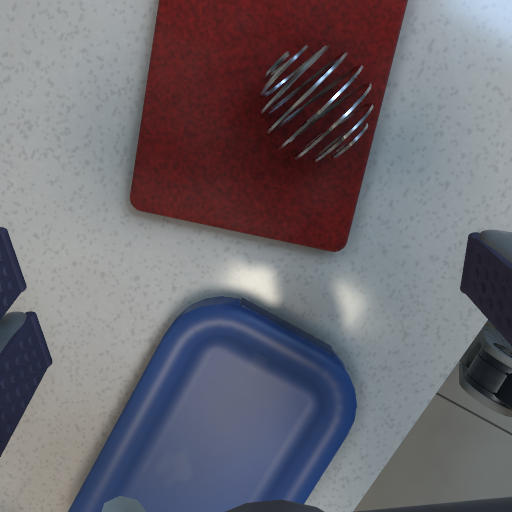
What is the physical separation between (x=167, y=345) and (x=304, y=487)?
0.308 feet

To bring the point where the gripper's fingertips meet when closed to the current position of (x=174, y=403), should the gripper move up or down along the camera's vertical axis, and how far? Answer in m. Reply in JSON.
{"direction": "down", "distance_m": 0.063}

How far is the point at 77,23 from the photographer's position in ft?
0.677

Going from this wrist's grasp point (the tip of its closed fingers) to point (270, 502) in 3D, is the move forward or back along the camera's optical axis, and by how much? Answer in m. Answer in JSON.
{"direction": "back", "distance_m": 0.107}

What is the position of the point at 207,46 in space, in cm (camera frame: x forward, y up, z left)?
(19.7, 8.7, 2.0)

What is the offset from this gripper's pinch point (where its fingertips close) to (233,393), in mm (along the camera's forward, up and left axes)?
(89, -58, 9)

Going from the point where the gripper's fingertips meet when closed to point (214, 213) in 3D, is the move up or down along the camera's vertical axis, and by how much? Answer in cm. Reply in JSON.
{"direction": "up", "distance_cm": 2.5}

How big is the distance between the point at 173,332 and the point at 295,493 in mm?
97

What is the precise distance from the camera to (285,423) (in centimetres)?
22.3

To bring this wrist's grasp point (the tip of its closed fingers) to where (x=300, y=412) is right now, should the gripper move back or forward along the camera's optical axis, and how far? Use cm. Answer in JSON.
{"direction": "forward", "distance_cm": 9.0}

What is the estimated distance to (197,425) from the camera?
22.5cm

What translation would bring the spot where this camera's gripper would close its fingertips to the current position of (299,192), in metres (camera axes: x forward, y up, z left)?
(0.075, 0.034, -0.021)

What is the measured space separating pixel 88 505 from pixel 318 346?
135mm

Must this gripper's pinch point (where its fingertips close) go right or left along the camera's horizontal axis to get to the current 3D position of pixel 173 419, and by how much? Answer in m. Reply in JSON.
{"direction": "left", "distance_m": 0.037}

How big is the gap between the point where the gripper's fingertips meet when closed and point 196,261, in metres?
0.096

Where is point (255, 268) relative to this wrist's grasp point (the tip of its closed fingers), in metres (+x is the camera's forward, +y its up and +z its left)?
(0.092, 0.001, -0.002)

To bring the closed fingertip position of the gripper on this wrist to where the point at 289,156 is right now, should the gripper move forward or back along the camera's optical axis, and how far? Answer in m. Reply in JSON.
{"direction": "forward", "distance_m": 0.072}

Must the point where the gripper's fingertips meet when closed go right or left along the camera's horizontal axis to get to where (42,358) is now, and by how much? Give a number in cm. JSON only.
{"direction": "left", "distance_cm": 5.9}

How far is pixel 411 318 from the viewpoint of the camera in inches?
8.88

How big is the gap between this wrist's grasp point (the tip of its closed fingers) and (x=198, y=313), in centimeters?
8.6
